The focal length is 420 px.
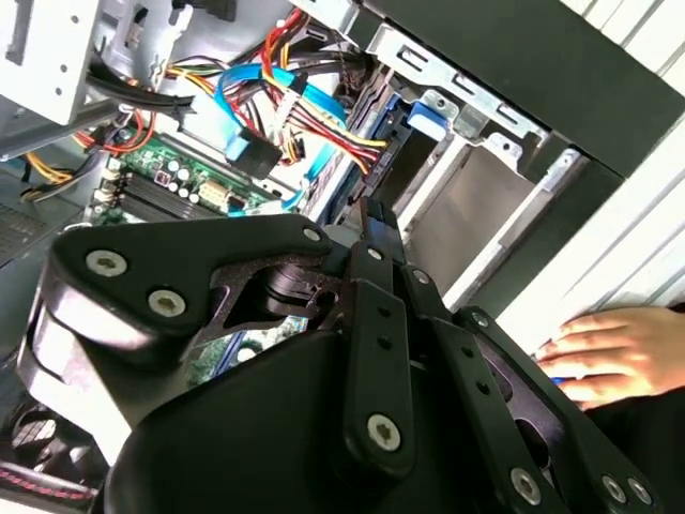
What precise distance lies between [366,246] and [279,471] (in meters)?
0.082

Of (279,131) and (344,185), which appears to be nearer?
(279,131)

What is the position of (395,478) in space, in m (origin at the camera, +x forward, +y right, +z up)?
(0.060, 0.008, -0.032)

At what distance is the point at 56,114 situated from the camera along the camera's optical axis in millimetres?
177

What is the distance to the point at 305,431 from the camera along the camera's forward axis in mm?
68

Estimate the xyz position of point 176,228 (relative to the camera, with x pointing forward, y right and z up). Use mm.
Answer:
(89, -35, 6)

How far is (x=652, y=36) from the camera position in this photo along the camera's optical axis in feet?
1.003

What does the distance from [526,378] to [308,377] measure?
6.1 centimetres

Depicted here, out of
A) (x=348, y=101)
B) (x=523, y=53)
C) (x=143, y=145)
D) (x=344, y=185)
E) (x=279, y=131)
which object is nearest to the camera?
(x=523, y=53)

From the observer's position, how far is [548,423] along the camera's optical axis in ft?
0.319

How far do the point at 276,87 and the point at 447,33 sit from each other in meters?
0.071

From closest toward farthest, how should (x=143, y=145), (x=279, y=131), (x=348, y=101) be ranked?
(x=279, y=131)
(x=348, y=101)
(x=143, y=145)

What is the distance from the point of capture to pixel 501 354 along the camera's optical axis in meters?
0.113

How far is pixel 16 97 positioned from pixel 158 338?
171mm

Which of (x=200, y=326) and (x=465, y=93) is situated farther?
(x=465, y=93)

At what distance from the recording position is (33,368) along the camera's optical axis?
7.7cm

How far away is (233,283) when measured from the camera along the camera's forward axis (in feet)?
0.315

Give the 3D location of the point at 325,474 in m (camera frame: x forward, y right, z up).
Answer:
(0.063, -0.002, -0.033)

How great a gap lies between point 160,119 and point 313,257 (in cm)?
26.8

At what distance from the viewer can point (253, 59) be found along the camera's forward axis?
309mm

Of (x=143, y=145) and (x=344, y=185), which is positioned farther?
(x=143, y=145)

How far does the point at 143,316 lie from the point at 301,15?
7.05 inches

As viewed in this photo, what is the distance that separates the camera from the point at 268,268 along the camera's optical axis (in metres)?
0.107
